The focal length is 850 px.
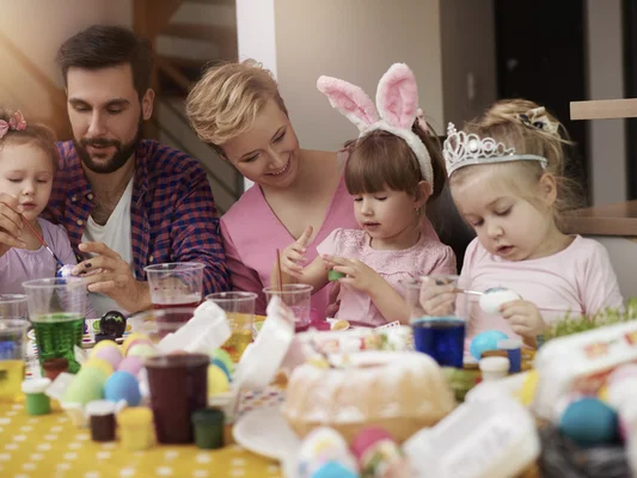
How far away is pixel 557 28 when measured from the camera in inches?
223

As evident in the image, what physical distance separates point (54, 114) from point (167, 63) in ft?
1.73

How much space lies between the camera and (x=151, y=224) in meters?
2.68

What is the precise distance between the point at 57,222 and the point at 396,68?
1.20 meters

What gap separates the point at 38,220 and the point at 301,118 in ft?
3.49

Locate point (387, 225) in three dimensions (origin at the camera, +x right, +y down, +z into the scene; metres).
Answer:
(0.18, -0.04, 2.21)

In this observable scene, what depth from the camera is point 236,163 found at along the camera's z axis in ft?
7.99

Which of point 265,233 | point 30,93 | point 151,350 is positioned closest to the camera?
point 151,350

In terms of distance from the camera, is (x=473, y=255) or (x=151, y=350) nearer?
(x=151, y=350)

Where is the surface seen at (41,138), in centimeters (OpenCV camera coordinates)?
(-83, -30, 254)

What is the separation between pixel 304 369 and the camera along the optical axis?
102 centimetres

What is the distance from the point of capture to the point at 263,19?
3105mm

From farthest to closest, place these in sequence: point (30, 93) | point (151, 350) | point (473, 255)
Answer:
1. point (30, 93)
2. point (473, 255)
3. point (151, 350)

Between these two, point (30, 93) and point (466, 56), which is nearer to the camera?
point (30, 93)

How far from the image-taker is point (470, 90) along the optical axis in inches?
191

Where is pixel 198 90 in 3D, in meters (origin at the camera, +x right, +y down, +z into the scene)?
(-0.34, -0.43, 2.44)

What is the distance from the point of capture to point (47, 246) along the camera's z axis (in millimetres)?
2472

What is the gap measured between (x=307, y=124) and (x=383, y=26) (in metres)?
0.87

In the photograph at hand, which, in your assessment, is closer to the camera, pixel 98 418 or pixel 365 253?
pixel 98 418

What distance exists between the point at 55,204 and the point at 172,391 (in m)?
1.77

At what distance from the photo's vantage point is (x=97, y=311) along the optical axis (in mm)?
2507

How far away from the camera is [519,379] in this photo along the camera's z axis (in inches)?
44.0

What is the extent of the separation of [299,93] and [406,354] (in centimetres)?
223
